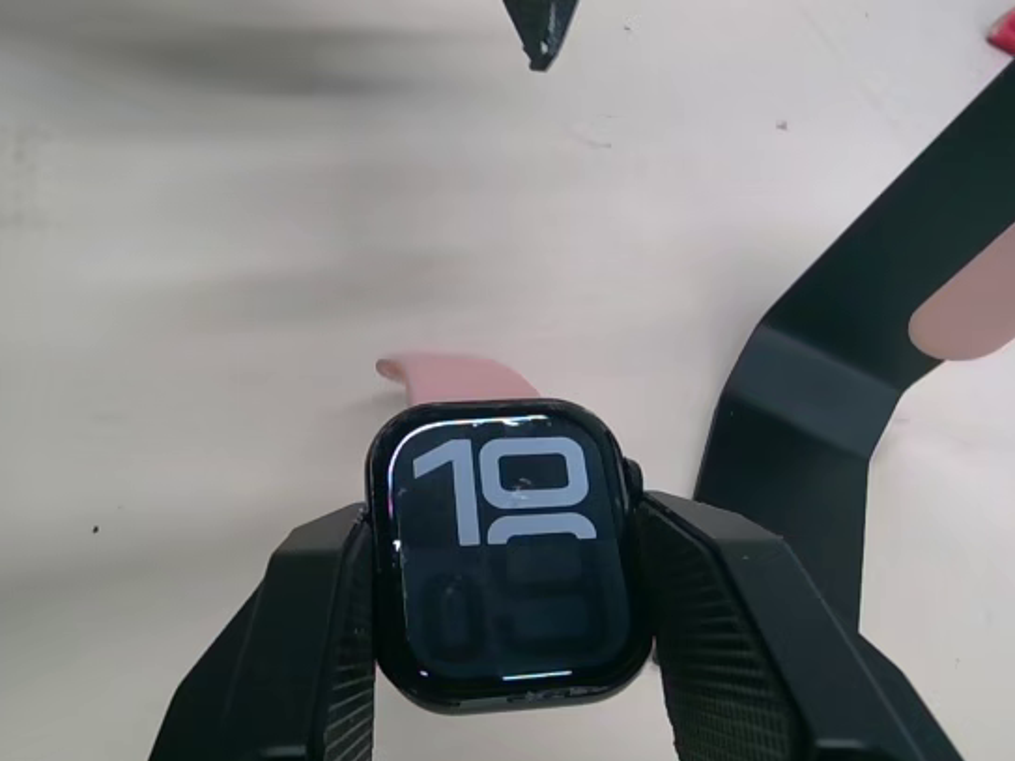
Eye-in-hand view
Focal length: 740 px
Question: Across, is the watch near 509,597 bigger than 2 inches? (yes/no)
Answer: no

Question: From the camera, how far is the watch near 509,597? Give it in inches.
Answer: 3.5

